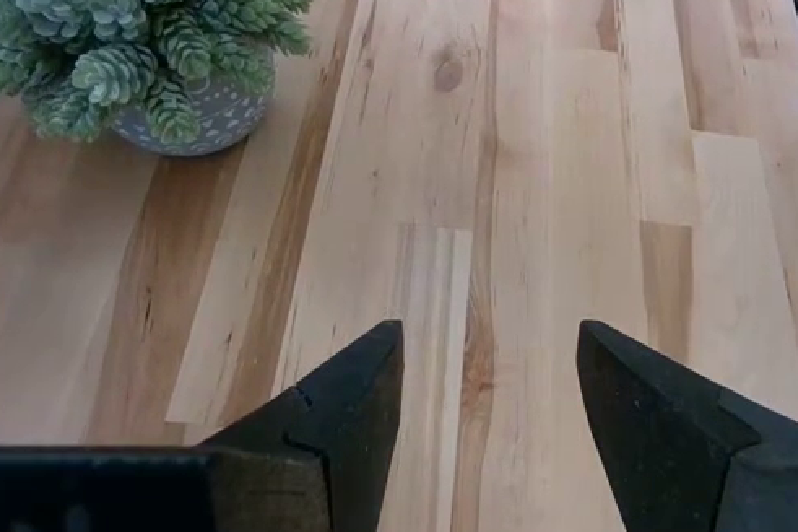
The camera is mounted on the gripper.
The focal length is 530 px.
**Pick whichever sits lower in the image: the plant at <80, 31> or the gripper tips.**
The gripper tips

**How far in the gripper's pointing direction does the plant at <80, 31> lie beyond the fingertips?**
10.7 cm

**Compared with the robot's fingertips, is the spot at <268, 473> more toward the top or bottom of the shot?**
Bottom

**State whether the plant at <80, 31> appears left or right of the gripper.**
Left

